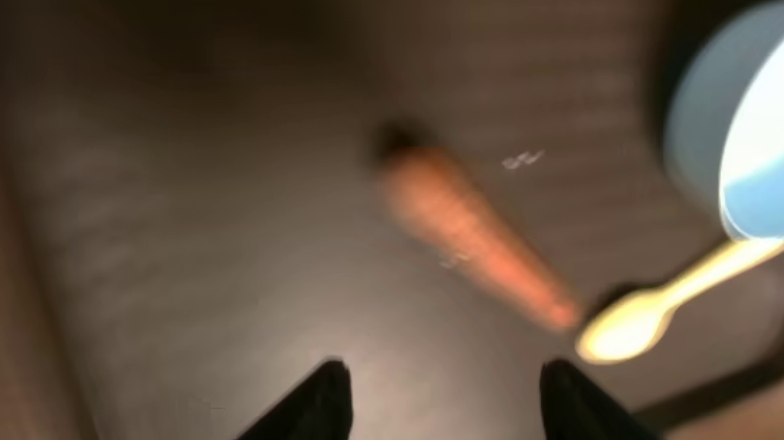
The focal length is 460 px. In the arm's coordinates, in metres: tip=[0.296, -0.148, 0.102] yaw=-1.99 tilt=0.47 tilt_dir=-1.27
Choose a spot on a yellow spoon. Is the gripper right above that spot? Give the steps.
Yellow spoon: pixel (624, 332)
Spot straight below the gripper: (348, 260)
Gap right in the image ~ 0.147 m
Gap up in the image ~ -0.050 m
Image right, in the arm's axes = (cos(yaw), sin(yaw)) = (cos(-1.99), sin(-1.99)) = (-0.407, -0.913)
Image up, in the arm's axes = (-sin(yaw), cos(yaw)) = (0.913, -0.407)
Move = gap right * image right + gap up * image up = 0.147 * (-0.407, -0.913) + (-0.050) * (0.913, -0.407) = (-0.105, -0.114) m
Goal = tip + move = (0.296, -0.148) + (-0.105, -0.114) = (0.191, -0.262) m
Length of the move = sqrt((-0.105)**2 + (-0.114)**2) = 0.155 m
Lined up (within 0.02 m)? 0.155 >= 0.02, so no
